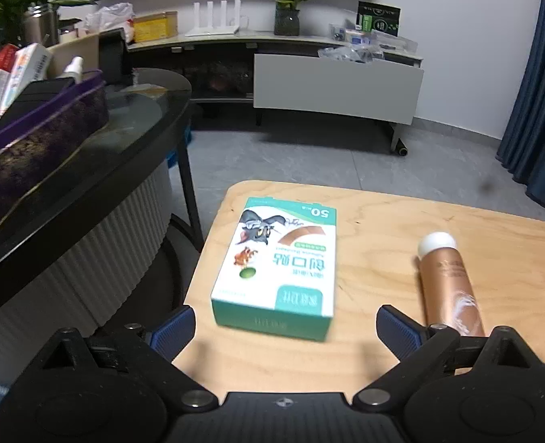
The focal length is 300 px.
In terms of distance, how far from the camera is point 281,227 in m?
0.206

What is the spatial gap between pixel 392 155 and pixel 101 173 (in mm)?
1220

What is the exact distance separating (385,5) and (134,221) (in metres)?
1.464

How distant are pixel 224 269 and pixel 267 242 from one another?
1.34 inches

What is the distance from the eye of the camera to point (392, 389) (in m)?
0.059

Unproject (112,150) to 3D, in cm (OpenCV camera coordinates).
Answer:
(-14.7, -6.7, 24.3)

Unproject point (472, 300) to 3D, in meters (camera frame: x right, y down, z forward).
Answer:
(0.134, 0.051, 0.165)

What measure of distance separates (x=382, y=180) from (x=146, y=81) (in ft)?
2.882

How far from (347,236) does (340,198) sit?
5.5cm

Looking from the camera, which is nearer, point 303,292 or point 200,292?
point 303,292

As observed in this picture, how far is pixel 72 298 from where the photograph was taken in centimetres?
26.0

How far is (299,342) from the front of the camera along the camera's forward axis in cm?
17.3

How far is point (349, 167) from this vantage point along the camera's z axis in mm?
1106

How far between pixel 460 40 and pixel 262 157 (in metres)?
1.207

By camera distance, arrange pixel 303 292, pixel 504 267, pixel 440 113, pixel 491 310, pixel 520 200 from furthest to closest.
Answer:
pixel 440 113
pixel 520 200
pixel 504 267
pixel 491 310
pixel 303 292

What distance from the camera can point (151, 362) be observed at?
2.86 inches

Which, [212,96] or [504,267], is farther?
[212,96]

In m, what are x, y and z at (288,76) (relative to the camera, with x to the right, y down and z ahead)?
(0.050, -0.510, 0.968)

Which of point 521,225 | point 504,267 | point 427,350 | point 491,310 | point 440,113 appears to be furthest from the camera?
point 440,113

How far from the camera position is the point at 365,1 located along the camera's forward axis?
1.039 m

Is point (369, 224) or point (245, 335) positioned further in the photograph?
point (369, 224)

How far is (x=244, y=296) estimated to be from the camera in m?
0.161

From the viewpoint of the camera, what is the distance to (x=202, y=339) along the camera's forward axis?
0.170m
